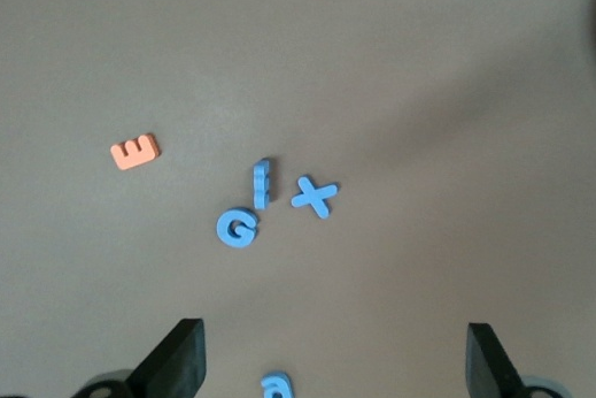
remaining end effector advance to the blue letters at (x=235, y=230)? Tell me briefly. 19.9 centimeters in the pointing direction.
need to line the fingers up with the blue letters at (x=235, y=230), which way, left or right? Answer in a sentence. For the blue letters at (x=235, y=230), it's left.
